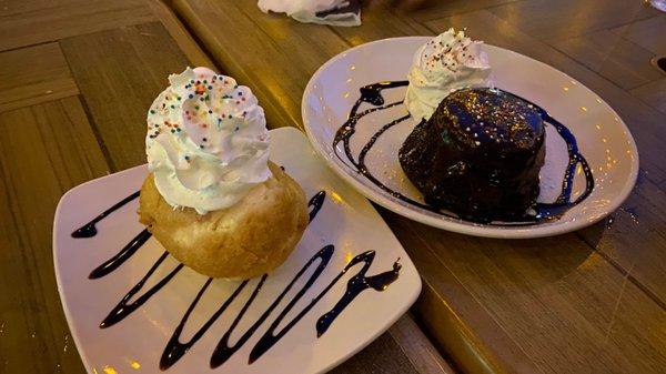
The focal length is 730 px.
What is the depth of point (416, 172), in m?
0.45
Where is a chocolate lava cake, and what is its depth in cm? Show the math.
Position in the image: (477, 155)
Endpoints: (401, 164), (544, 147)
Span in the image = √((544 − 401)² + (164 − 147)²) = 144 px
True span ≈ 8.3 cm
Depth = focal length × true span / span in the image = 730 × 8.3 / 144 = 42.1 cm
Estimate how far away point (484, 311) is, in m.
0.38
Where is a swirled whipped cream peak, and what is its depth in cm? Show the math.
Position in the image: (207, 141)
Endpoints: (201, 68), (211, 210)
Span in the image = √((211 − 201)² + (210 − 68)²) = 142 px
True span ≈ 7.0 cm
Depth = focal length × true span / span in the image = 730 × 7.0 / 142 = 36.0 cm
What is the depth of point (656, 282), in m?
0.40
